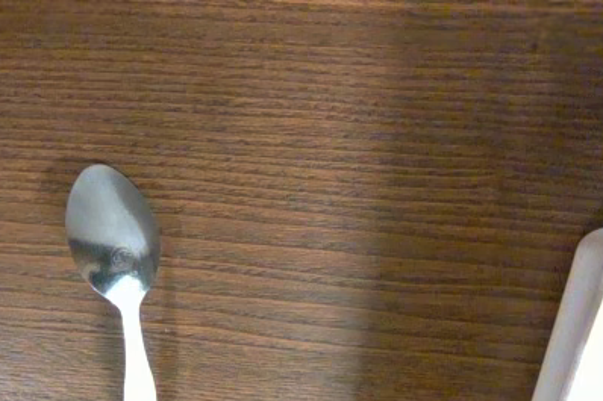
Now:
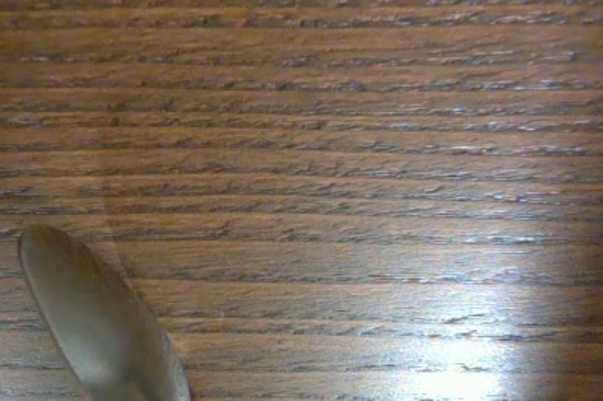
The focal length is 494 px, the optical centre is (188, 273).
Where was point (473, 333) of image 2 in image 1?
[316, 279]
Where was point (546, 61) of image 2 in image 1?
[334, 136]
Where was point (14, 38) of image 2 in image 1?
[89, 111]
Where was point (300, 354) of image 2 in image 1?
[220, 284]
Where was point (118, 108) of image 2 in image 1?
[133, 145]
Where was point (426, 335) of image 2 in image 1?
[289, 278]
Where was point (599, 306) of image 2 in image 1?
[384, 268]
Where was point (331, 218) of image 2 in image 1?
[234, 207]
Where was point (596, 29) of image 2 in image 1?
[355, 124]
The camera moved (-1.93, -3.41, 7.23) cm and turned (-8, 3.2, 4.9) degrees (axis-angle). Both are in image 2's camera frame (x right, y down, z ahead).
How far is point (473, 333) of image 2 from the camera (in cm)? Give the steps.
Same point in image 1: (316, 279)
Lens distortion: small
With the camera's turn undone = (316, 279) rotated by (8, -3.2, -4.9) degrees = (285, 200)
Parallax in x = 285 - 473 = -188 px
Pixels from centre = 285 - 188 = 97 px
Depth = (focal length * move right - pixels from centre * move ahead) / parallax = (494 * (-1.93) - 97 * 7.23) / (-188) = (-953.42 - 701.31) / (-188) = -1654.73 / (-188) = 8.8 cm
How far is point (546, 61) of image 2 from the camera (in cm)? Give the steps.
Same point in image 1: (334, 136)
Lens distortion: small
With the camera's turn undone = (334, 136) rotated by (8, -3.2, -4.9) degrees = (296, 49)
Parallax in x = 296 - 546 = -250 px
Pixels from centre = 296 - 188 = 108 px
Depth = (focal length * move right - pixels from centre * move ahead) / parallax = (494 * (-1.93) - 108 * 7.23) / (-250) = (-953.42 - 780.84) / (-250) = -1734.26 / (-250) = 6.9 cm
